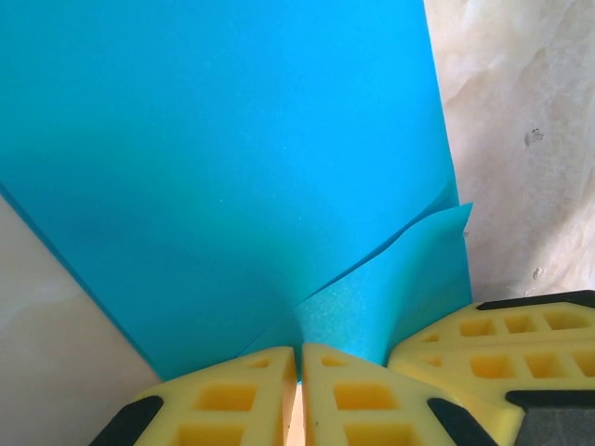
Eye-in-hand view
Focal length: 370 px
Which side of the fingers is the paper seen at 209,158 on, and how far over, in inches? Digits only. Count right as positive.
-0.6
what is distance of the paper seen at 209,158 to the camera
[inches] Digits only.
2.6
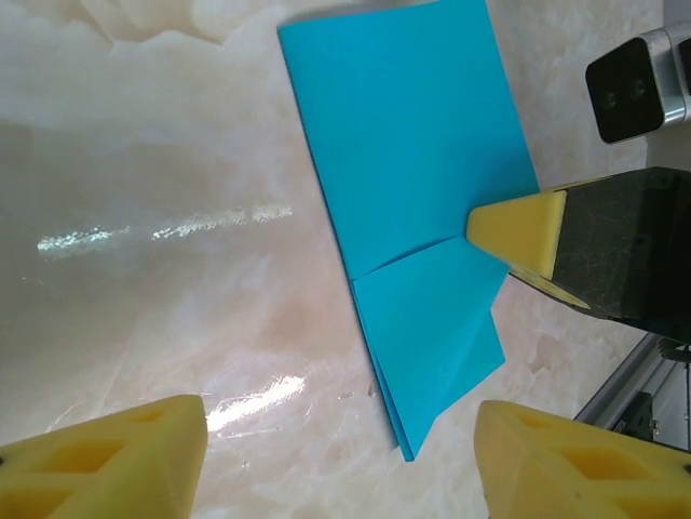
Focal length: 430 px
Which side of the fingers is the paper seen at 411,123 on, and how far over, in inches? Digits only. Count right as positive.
+1.1
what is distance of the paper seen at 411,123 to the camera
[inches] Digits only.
6.8
